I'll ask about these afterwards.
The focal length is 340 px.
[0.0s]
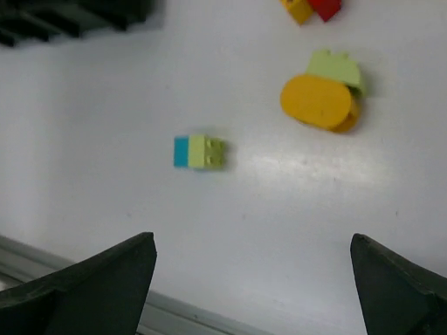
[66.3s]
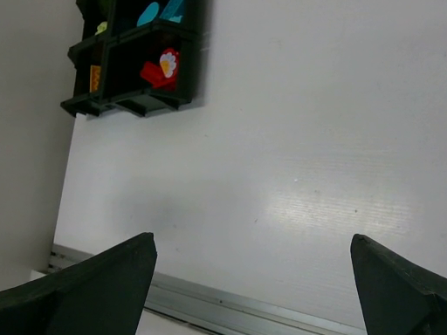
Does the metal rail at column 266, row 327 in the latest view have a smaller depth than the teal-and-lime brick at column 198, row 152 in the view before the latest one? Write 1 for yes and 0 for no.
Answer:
0
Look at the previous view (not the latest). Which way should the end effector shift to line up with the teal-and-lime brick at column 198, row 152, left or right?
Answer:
Left.
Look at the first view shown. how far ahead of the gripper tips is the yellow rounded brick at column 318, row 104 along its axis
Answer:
15.8 cm.
